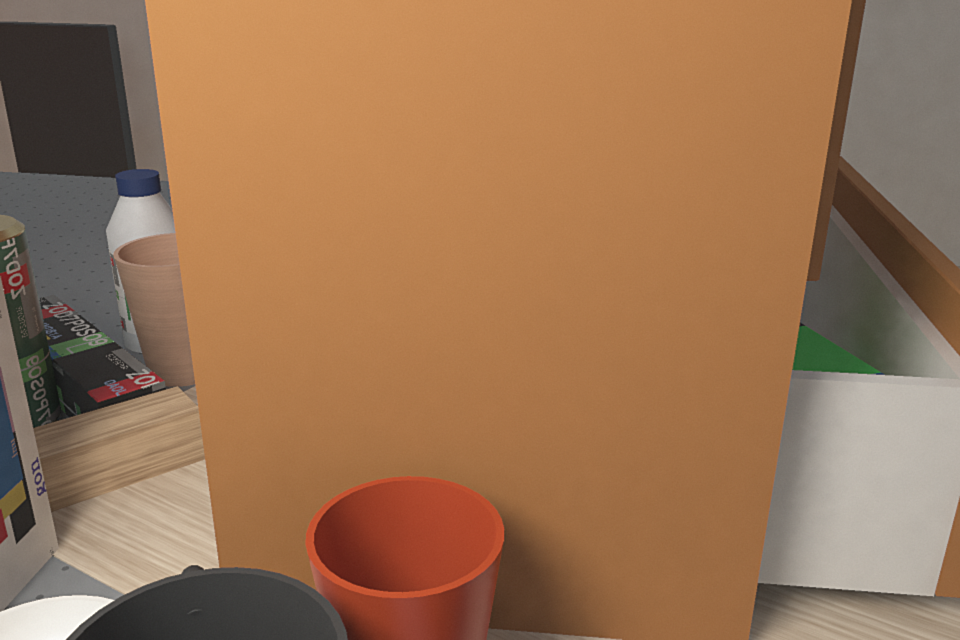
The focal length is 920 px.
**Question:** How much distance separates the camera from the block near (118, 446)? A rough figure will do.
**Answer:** 20 inches

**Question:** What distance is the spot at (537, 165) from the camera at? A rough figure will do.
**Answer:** 13 inches

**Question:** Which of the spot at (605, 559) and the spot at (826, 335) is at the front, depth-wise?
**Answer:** The spot at (605, 559)

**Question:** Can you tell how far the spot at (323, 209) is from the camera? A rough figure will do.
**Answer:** 14 inches

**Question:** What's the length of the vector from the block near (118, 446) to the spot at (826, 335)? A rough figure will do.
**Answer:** 17 inches

